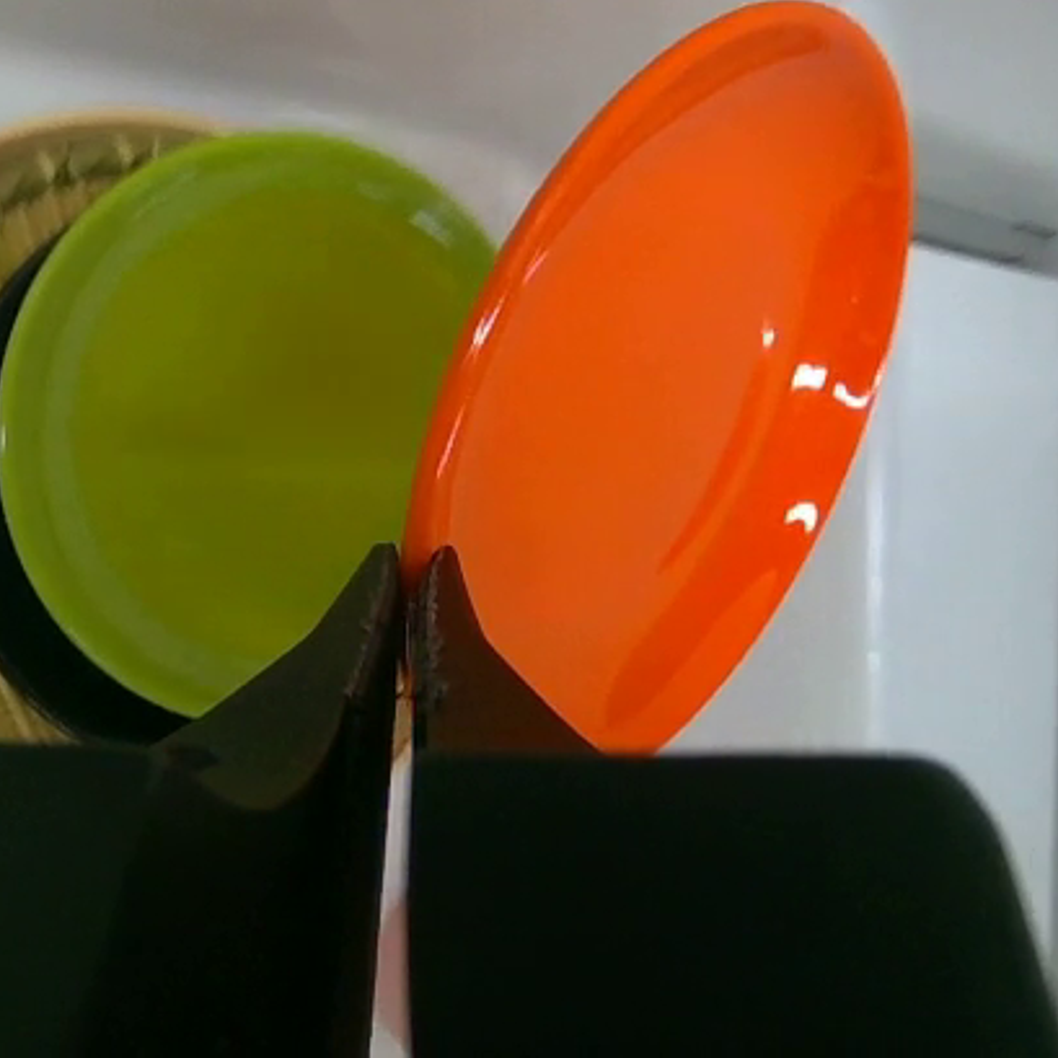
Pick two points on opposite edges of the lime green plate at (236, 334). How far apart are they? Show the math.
Real size ~ 13.5 cm
Edge pixels: (122, 682), (306, 135)
Size in pixels = sqrt((306 - 122)**2 + (682 - 135)**2) = 577 px
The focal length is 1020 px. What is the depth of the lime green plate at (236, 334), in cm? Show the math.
Distance from the camera = focal length * real size / size in pixels = 1020 * 13.5 / 577 = 23.9 cm
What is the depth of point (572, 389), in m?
0.181
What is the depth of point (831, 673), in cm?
49.3
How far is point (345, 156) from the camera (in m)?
0.250
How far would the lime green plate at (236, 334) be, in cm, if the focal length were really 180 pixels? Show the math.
Distance from the camera = focal length * real size / size in pixels = 180 * 13.5 / 577 = 4.2 cm
